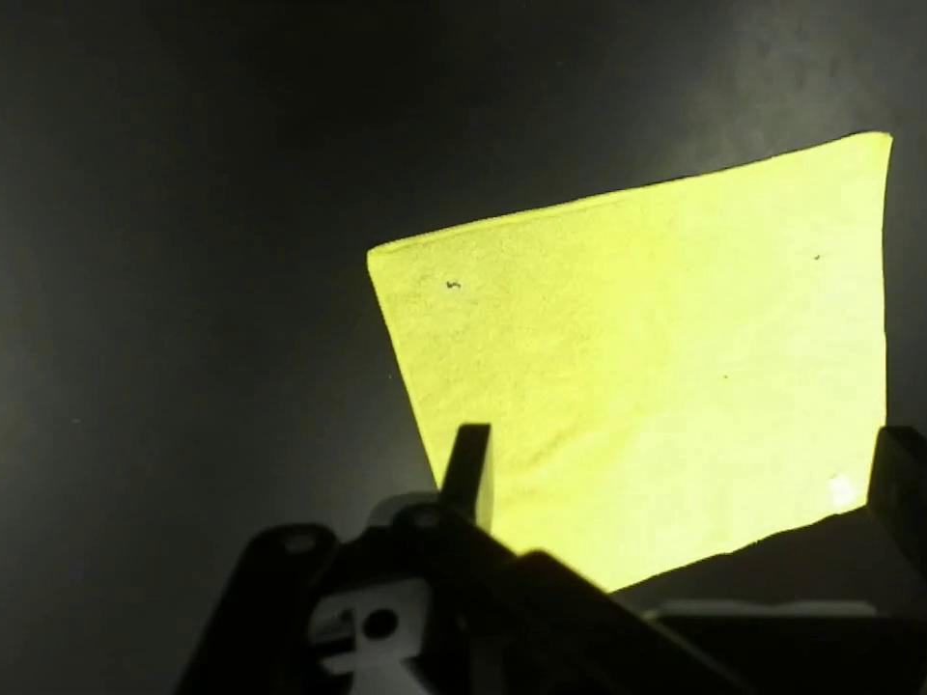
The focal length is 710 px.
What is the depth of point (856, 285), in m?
0.53
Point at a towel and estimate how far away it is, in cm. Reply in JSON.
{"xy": [663, 339], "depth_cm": 49.8}
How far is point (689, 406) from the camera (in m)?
0.53
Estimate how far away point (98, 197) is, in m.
0.37
